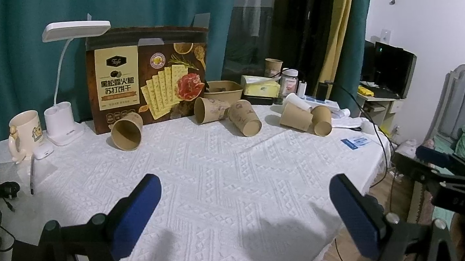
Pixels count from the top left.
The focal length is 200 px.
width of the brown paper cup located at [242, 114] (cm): 6.1
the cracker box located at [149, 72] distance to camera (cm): 45.6
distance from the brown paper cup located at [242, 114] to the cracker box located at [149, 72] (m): 0.262
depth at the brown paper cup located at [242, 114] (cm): 51.3
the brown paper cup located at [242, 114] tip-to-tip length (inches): 4.0
